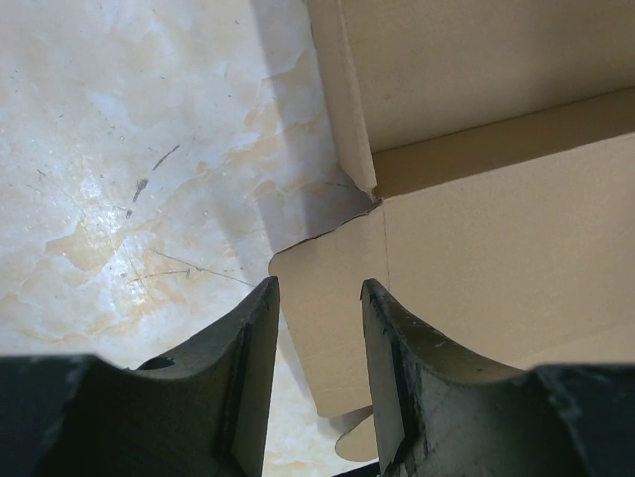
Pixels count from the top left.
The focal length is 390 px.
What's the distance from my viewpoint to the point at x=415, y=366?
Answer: I'd estimate 2.8 in.
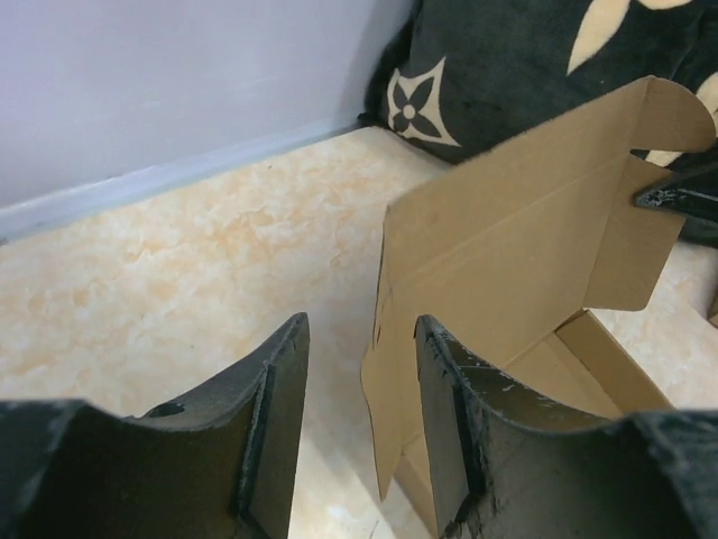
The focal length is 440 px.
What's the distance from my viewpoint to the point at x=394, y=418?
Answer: I'd estimate 12.0 in.
